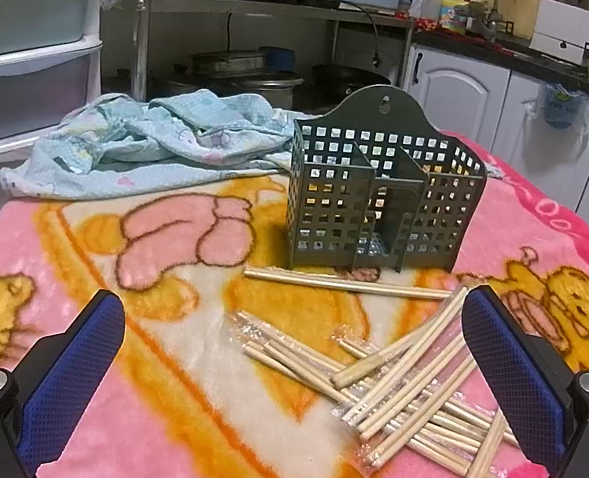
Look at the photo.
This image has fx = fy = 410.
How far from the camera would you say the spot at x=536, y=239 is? about 48.0 centimetres
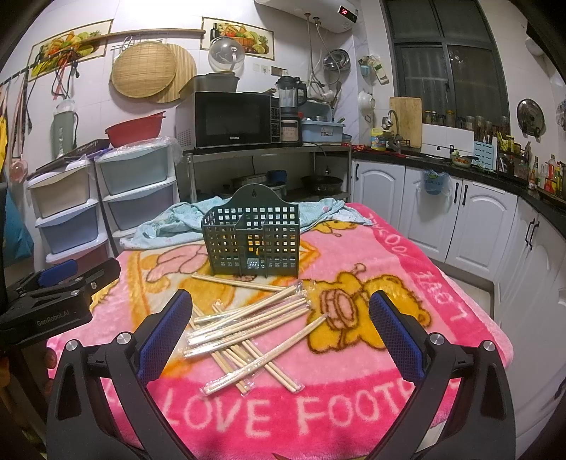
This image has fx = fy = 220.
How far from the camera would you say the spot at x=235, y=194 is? about 42.1 centimetres
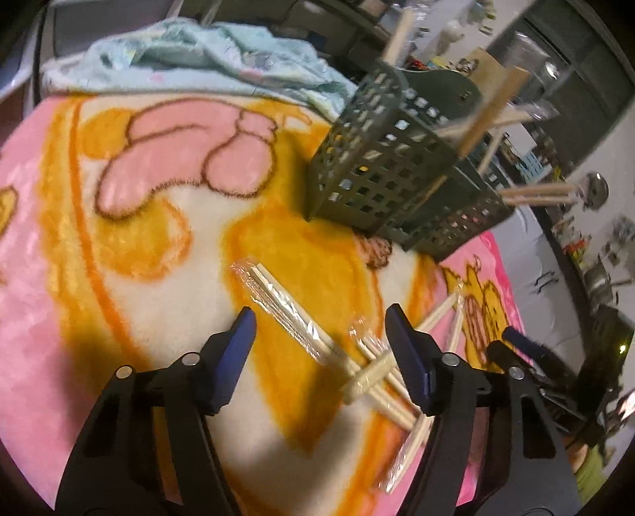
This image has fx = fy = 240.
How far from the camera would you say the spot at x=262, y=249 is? about 14.9 centimetres
